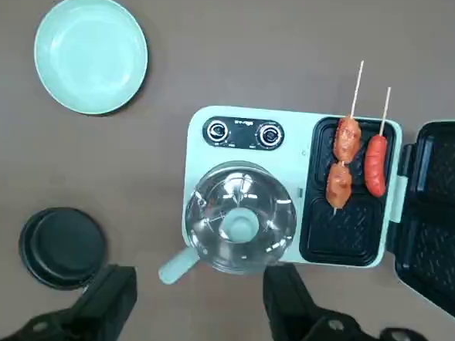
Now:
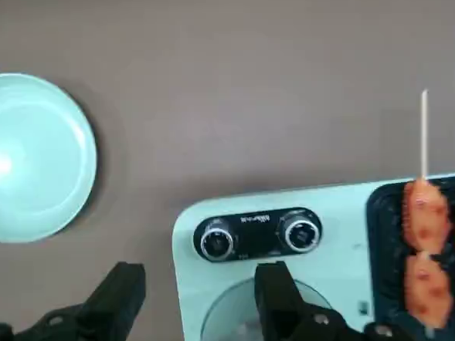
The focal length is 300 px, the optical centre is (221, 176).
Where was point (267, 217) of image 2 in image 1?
[251, 123]
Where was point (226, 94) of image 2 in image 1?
[242, 42]
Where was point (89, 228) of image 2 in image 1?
[130, 115]
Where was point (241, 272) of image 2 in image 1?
[228, 155]
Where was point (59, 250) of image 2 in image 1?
[107, 126]
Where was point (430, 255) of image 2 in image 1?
[345, 164]
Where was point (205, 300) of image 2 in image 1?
[202, 169]
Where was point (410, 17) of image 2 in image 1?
[374, 15]
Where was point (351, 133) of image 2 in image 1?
[318, 85]
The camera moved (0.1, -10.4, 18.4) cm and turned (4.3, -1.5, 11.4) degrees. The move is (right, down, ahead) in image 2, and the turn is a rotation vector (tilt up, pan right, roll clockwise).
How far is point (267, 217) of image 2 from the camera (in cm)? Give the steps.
Match in image 1: (251, 123)
Lens distortion: small
Without the rotation = (251, 123) rotated by (-4.3, 1.5, -11.4) degrees = (250, 140)
Shift in y = 140 − 217 = -77 px
Pixels from centre = 140 − 176 = -36 px
Depth = (focal length × move down − pixels from centre × move ahead) / shift = (300 × (-10.4) − (-36) × 18.4) / (-77) = (-3120 − (-662.4)) / (-77) = -2457.6 / (-77) = 31.9 cm
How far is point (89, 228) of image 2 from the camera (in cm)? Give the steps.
Match in image 1: (130, 115)
Lens distortion: small
Without the rotation = (130, 115) rotated by (-4.3, 1.5, -11.4) degrees = (131, 156)
Shift in y = 156 − 228 = -72 px
Pixels from centre = 156 − 176 = -20 px
Depth = (focal length × move down − pixels from centre × move ahead) / shift = (300 × (-10.4) − (-20) × 18.4) / (-72) = (-3120 − (-368)) / (-72) = -2752 / (-72) = 38.2 cm
